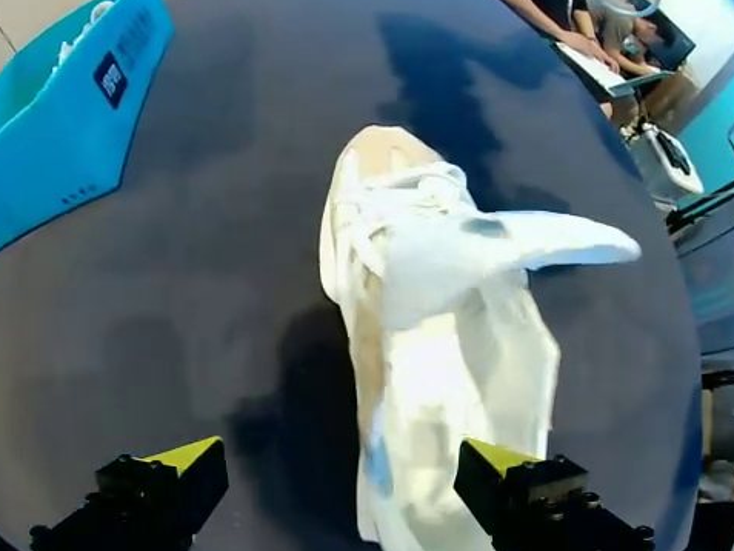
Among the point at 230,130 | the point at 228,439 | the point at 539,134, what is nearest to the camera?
the point at 228,439

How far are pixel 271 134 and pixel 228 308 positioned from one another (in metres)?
0.16

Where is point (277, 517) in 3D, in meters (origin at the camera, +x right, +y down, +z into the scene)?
(-0.058, 0.160, 0.166)

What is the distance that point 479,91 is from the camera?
32.3 centimetres

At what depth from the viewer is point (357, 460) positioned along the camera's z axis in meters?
0.19

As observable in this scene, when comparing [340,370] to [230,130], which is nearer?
[340,370]

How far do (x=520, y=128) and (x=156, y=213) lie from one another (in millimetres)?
374

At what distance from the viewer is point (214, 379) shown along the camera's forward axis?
195 millimetres

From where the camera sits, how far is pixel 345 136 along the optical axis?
0.28 metres

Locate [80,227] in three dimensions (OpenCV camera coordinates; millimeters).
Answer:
(-276, -61, 225)

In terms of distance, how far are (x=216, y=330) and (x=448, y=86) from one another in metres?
0.34

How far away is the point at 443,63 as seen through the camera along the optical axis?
0.34 m

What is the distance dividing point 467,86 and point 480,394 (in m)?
0.33

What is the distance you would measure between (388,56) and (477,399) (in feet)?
1.24

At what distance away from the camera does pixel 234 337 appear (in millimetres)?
207

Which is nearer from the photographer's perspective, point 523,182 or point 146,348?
point 146,348

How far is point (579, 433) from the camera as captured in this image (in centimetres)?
20.4

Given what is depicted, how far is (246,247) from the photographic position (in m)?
0.23

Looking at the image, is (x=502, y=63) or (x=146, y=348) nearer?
(x=146, y=348)

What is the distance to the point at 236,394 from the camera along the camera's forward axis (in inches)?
7.62

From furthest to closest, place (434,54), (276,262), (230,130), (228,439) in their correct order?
(434,54) → (230,130) → (276,262) → (228,439)

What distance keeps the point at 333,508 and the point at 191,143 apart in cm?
33.1

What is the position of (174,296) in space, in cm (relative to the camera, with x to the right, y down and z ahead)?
(-14.3, 1.2, 21.2)
